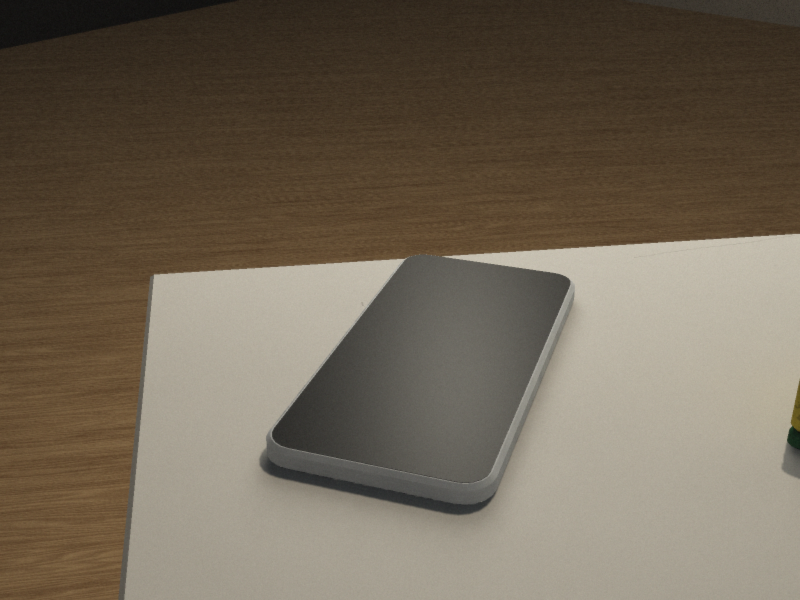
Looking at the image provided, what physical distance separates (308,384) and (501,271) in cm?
11.9

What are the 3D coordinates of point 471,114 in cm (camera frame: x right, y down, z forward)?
(18.4, -47.6, 273.0)

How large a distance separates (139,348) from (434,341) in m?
1.313

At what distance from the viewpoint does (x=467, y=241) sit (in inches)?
79.25

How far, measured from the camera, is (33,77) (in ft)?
9.882

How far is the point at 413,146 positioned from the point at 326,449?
2206 millimetres

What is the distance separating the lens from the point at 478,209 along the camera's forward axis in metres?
2.156

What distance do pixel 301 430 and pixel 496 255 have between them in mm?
173

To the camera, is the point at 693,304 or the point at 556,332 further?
the point at 693,304

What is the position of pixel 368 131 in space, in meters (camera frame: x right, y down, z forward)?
(-0.077, -0.412, 2.600)

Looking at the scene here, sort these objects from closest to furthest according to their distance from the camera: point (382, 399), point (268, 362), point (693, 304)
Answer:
point (382, 399) < point (268, 362) < point (693, 304)

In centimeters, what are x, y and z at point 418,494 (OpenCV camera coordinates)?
(0.6, 5.9, 32.4)

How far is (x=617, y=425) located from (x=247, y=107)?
2513 mm

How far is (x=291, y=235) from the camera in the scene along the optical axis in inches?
80.01

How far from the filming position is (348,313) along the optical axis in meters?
0.434

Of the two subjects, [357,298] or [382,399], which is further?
[357,298]

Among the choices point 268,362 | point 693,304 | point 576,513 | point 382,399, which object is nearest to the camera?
point 576,513

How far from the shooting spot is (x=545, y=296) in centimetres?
43.1

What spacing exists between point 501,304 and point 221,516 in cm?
15.5

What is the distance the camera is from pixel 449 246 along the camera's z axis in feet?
6.535

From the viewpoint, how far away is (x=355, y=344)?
39.4 centimetres

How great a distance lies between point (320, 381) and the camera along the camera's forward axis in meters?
0.371

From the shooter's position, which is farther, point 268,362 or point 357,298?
point 357,298
